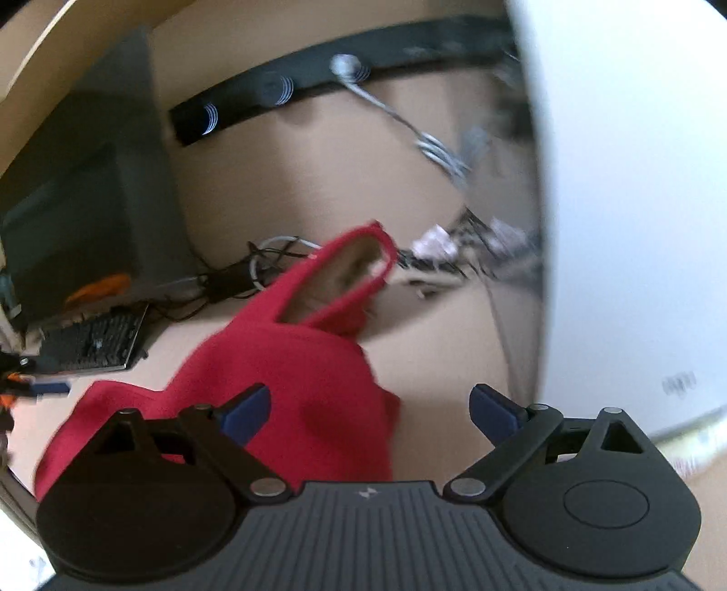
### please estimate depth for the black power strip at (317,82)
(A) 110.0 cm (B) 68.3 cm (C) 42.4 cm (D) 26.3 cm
C

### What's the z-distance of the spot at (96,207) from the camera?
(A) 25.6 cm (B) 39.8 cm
B

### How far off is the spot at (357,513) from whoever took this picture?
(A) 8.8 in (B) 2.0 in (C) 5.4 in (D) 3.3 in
B

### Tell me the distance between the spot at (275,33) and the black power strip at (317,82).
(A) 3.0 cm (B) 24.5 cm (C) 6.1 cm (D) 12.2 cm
D

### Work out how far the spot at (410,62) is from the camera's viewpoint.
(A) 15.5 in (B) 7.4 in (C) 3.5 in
A

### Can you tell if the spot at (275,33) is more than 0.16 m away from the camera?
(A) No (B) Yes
B

